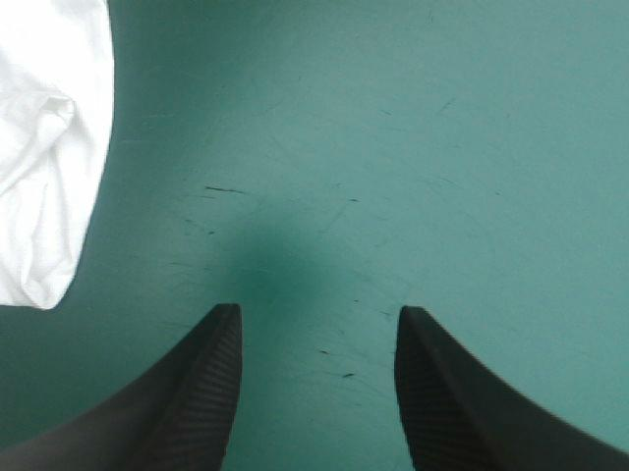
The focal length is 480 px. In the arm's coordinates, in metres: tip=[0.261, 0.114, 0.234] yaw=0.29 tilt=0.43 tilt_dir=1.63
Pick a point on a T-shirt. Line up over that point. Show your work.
T-shirt: pixel (45, 148)
Spot straight below the gripper: (286, 284)
Error right in the picture ≈ -0.122 m
Error up in the picture ≈ 0.069 m
Picture right, in the arm's axes = (cos(yaw), sin(yaw)) = (cos(0.29), sin(0.29)) = (0.958, 0.286)
Picture up, in the arm's axes = (-sin(yaw), cos(yaw)) = (-0.286, 0.958)
Move = error right * picture right + error up * picture up = -0.122 * (0.958, 0.286) + 0.069 * (-0.286, 0.958) = (-0.137, 0.031) m
Target = tip + move = (0.261, 0.114) + (-0.137, 0.031) = (0.124, 0.145) m
Distance to move = sqrt((-0.137)^2 + 0.031^2) = 0.140 m
Lined up before the move (within 0.02 m)? 0.140 >= 0.02, so no
